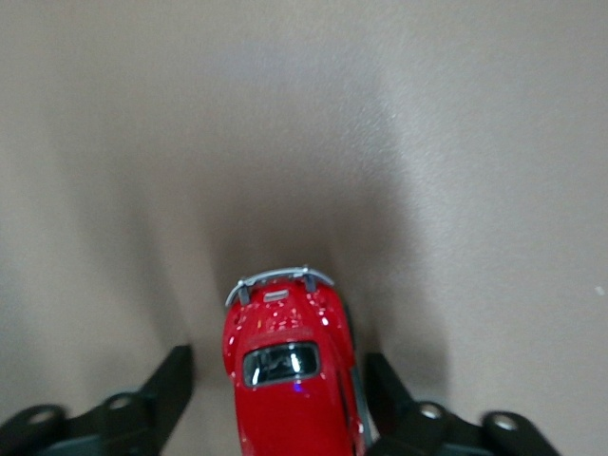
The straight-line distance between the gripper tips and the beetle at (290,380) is 2.4 in.
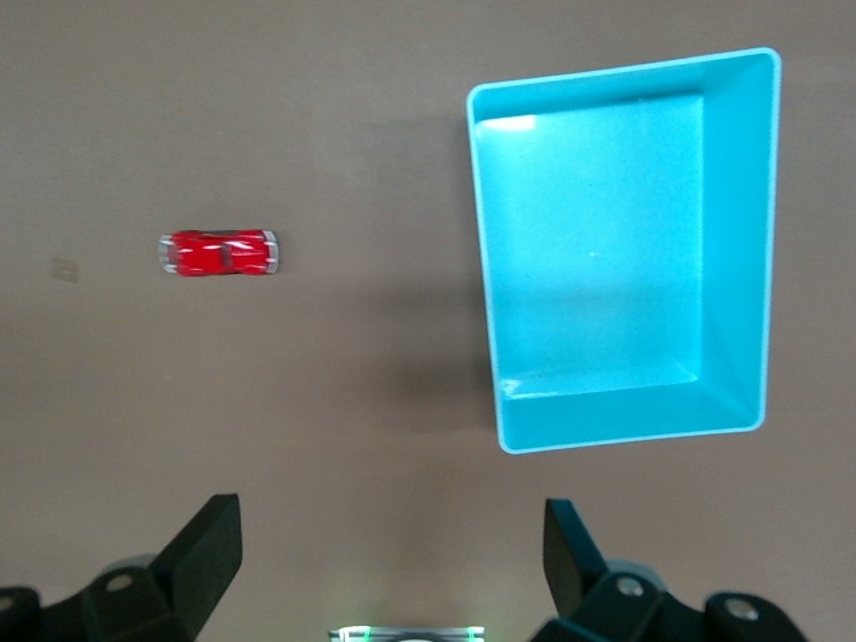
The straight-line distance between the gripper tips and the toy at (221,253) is 15.9 in.
